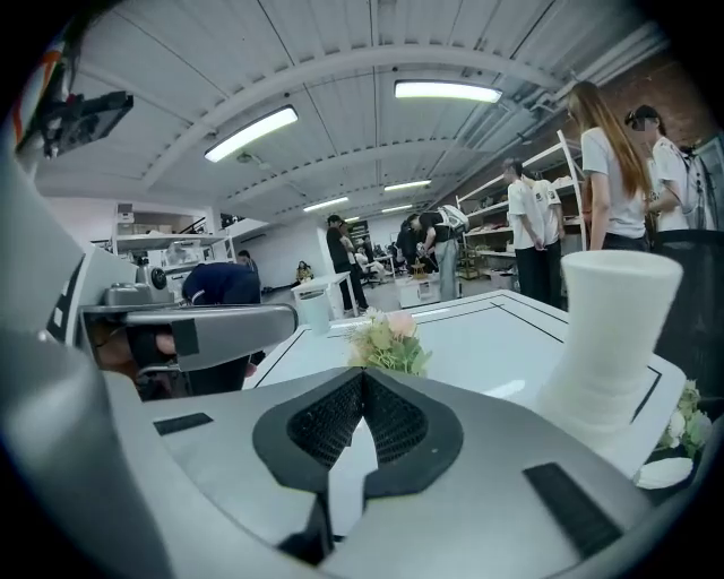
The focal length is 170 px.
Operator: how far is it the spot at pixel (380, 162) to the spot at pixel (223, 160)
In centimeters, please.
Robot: 286.8 centimeters
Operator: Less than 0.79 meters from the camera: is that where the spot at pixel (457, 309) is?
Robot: Yes
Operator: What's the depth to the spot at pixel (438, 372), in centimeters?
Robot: 26.6 centimeters
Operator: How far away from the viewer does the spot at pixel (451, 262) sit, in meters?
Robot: 1.947 meters
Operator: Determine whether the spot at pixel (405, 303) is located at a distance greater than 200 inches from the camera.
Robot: No
